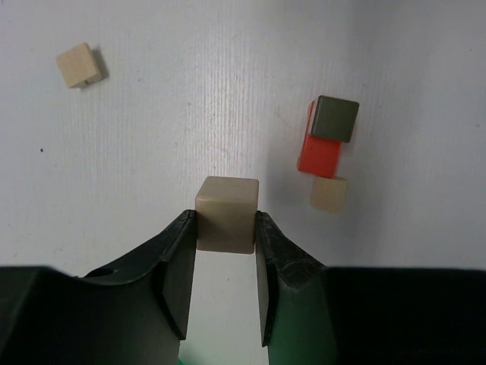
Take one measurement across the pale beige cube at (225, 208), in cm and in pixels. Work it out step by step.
Real size: about 4.1 cm
Opposite edges: (222, 252), (228, 177)
Apparent size = sqrt((228 - 222)^2 + (252 - 177)^2) = 75 px
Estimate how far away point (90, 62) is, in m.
0.270
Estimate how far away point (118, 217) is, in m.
0.314
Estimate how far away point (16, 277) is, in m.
0.034
